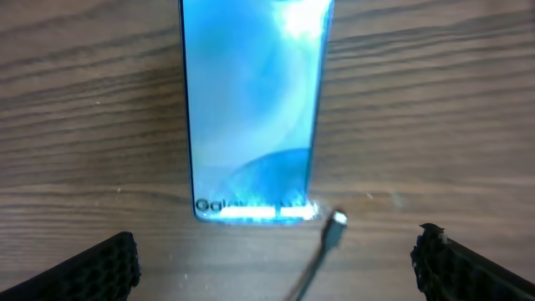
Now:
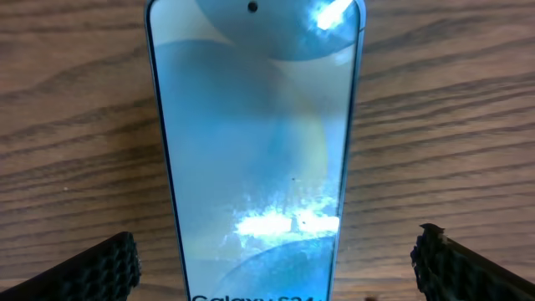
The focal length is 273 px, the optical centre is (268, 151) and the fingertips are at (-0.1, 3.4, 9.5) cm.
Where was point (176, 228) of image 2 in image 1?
[187, 136]
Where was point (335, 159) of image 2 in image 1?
[312, 81]
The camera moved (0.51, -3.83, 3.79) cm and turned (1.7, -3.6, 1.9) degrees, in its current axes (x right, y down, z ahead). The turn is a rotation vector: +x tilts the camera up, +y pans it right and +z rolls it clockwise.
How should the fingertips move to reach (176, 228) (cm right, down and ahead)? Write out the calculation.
Same point in image 1: (187, 136)
Lens distortion: small
With the camera's turn undone = (187, 136) rotated by (-1.7, 3.6, -1.9) degrees = (205, 147)
Parallax in y = 147 - 228 = -81 px
Pixels from centre = 147 - 151 = -4 px
Depth = (focal length * move down - pixels from centre * move ahead) / parallax = (273 * (-3.83) - (-4) * 3.79) / (-81) = (-1045.59 - (-15.16)) / (-81) = -1030.43 / (-81) = 12.7 cm
Right of the camera = (x - centre x) * depth / focal length = (176 - 268) * 12.7 / 273 = -4.3 cm
Down from the camera = (y - centre y) * depth / focal length = (228 - 151) * 12.7 / 273 = 3.6 cm
Offset = (right, down, depth) - fingertips = (-4.3, 3.6, 12.7) - (-0.1, 3.4, 9.5) = (-4.2, 0.2, 3.2) cm
Between the fingers? no
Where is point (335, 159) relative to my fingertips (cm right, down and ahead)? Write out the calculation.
Same point in image 1: (312, 81)
Lens distortion: small
With the camera's turn undone = (312, 81) rotated by (-1.7, 3.6, -1.9) degrees = (327, 87)
Parallax in y = 87 - 159 = -72 px
Pixels from centre = 87 - 151 = -64 px
Depth = (focal length * move down - pixels from centre * move ahead) / parallax = (273 * (-3.83) - (-64) * 3.79) / (-72) = (-1045.59 - (-242.56)) / (-72) = -803.03 / (-72) = 11.2 cm
Right of the camera = (x - centre x) * depth / focal length = (335 - 268) * 11.2 / 273 = 2.7 cm
Down from the camera = (y - centre y) * depth / focal length = (159 - 151) * 11.2 / 273 = 0.3 cm
Offset = (right, down, depth) - fingertips = (2.7, 0.3, 11.2) - (-0.1, 3.4, 9.5) = (2.8, -3.1, 1.7) cm
Between the fingers? no
